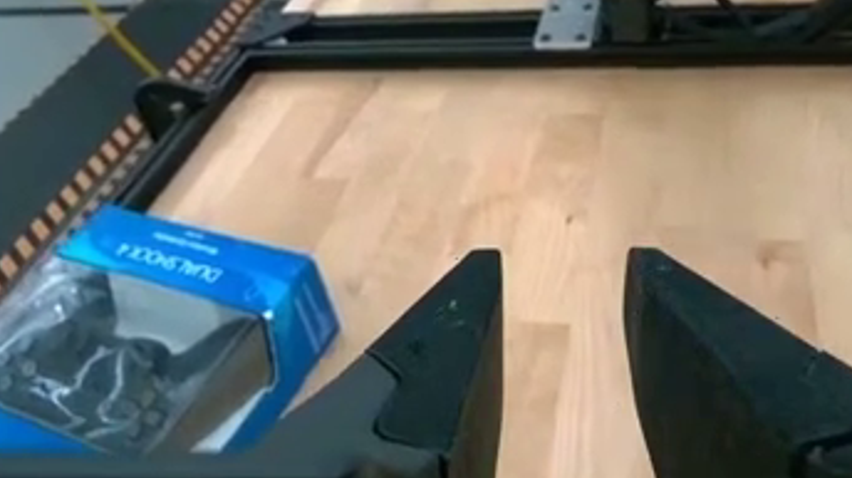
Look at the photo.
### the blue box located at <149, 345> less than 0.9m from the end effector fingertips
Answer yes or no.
yes

